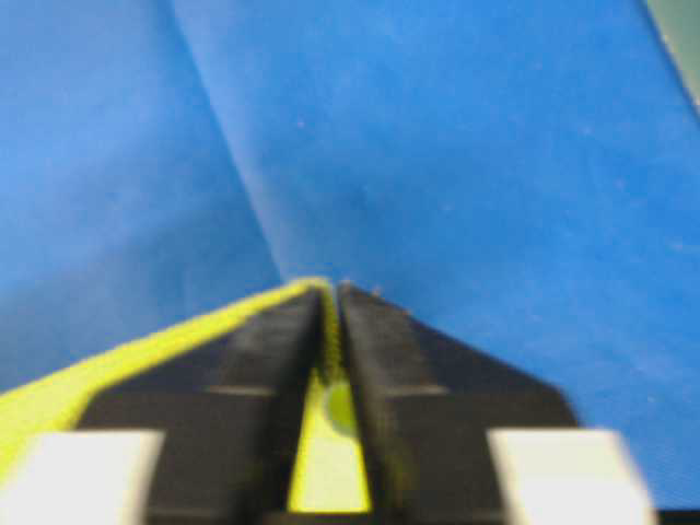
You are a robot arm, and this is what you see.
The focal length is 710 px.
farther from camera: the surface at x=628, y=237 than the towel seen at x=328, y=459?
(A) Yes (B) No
(A)
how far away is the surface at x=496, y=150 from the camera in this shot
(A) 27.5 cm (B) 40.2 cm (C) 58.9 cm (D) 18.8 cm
(A)
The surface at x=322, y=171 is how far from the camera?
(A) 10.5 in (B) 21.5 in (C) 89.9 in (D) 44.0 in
(A)
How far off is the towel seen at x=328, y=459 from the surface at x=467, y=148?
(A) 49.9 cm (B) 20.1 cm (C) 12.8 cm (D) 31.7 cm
(C)
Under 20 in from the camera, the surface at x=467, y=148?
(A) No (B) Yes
(B)
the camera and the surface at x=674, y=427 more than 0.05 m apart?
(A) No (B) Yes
(B)
